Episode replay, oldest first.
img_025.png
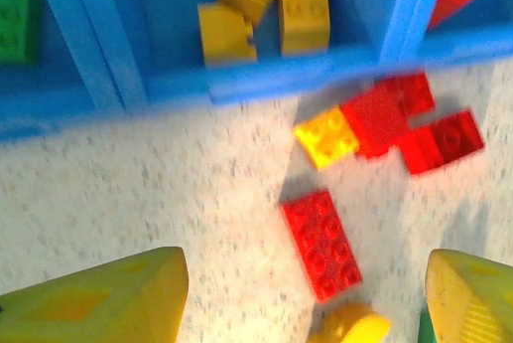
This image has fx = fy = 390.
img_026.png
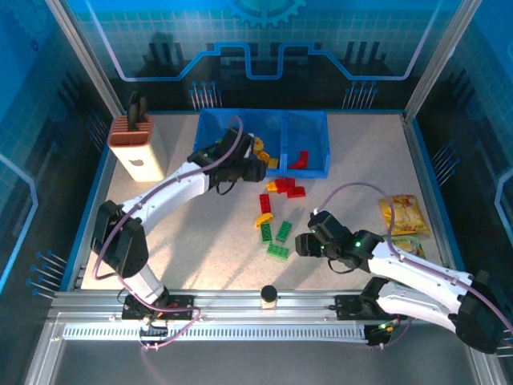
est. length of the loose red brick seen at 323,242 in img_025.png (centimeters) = 6.3
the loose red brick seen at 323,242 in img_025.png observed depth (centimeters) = 23.9
